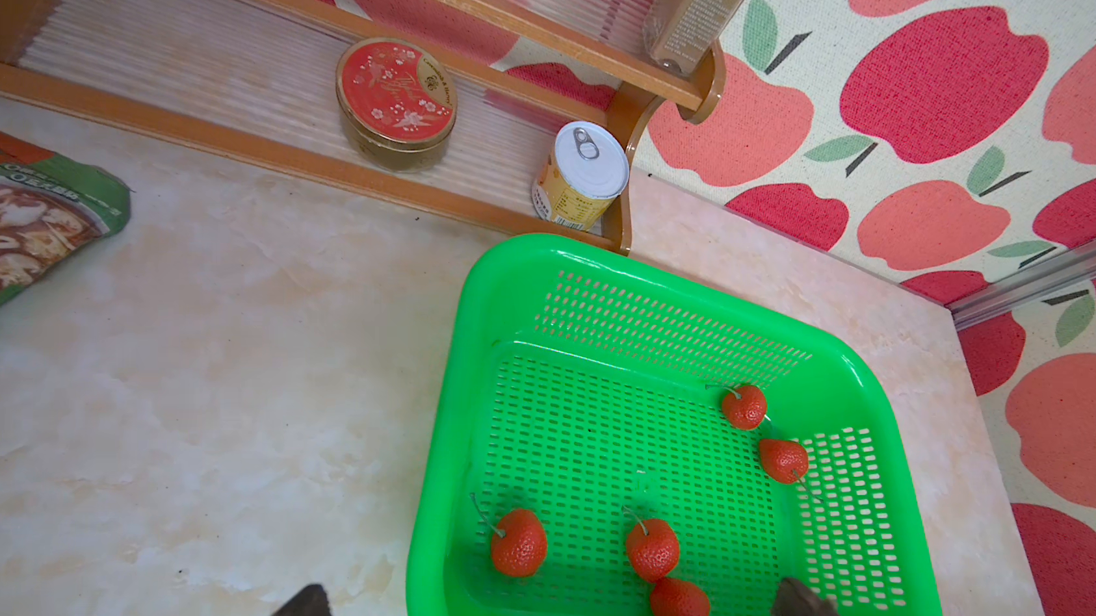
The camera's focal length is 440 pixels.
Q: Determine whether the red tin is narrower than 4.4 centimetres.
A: Nope.
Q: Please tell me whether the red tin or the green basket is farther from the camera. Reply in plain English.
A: My answer is the red tin.
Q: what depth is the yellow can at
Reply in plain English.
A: It's roughly 38.4 centimetres from the lens.
